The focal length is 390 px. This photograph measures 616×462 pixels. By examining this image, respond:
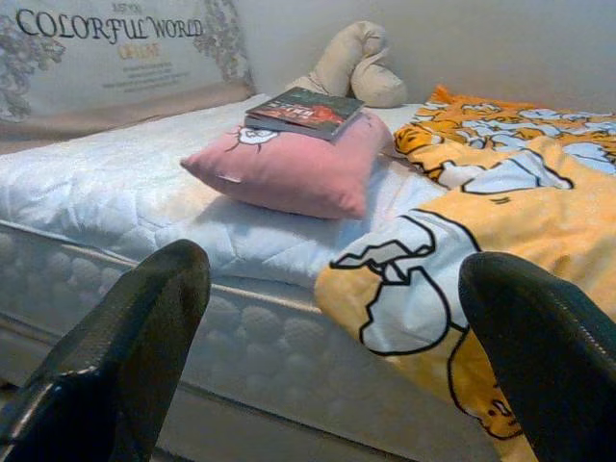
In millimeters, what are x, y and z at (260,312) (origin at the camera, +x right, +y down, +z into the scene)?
(-69, 121, 551)

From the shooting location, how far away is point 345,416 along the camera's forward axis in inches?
22.65

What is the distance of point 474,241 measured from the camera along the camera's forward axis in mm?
472

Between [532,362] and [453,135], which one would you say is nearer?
[532,362]

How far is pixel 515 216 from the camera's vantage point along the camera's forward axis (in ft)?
1.584

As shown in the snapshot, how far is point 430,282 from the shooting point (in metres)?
0.457

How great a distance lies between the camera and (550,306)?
0.234 ft

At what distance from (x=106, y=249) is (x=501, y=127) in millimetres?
1060

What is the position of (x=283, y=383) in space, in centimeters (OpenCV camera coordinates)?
(-3.9, 23.8, 59.0)

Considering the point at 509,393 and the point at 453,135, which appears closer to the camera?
the point at 509,393

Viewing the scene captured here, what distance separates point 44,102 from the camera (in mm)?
980

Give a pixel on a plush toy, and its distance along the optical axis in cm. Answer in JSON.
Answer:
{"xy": [356, 63], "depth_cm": 146.4}

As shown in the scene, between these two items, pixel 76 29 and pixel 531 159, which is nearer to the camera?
pixel 531 159

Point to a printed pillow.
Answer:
[116,58]

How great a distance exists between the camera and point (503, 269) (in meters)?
0.086

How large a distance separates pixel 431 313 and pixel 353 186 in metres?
0.200

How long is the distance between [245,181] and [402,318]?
10.87 inches

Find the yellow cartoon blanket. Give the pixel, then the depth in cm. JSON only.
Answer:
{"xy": [500, 212], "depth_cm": 49.2}

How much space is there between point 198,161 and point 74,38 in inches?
31.44

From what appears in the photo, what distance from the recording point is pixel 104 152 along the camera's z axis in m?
0.899
